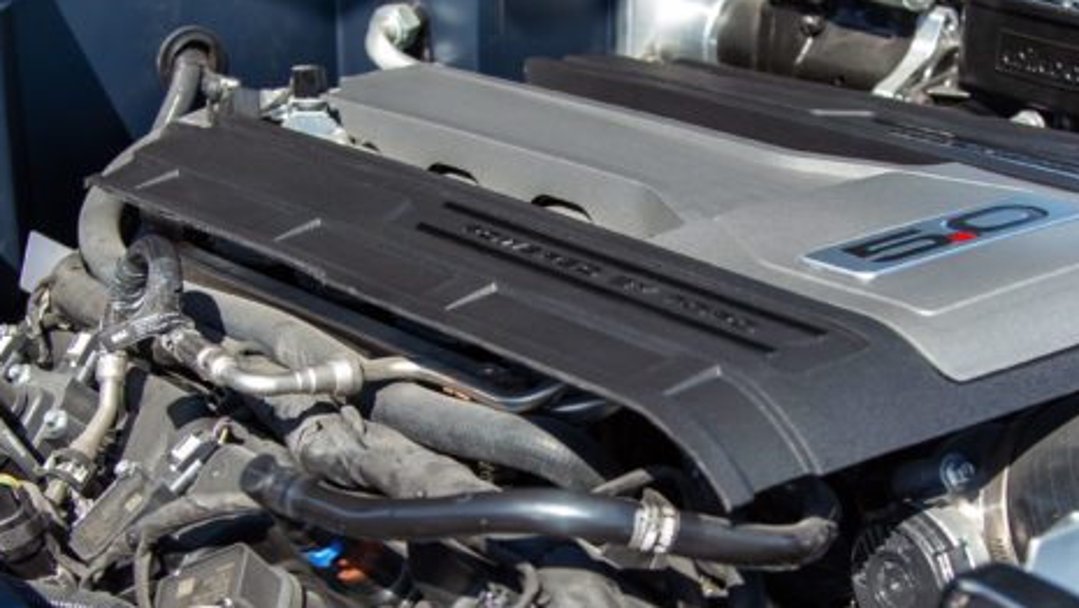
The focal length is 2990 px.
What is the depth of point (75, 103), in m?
1.57
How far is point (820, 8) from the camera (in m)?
1.66
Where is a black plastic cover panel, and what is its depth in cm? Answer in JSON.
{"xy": [722, 319], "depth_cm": 115.5}
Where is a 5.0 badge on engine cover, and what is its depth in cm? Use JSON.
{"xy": [938, 237], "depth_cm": 122.9}
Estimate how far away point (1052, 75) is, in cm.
151.7
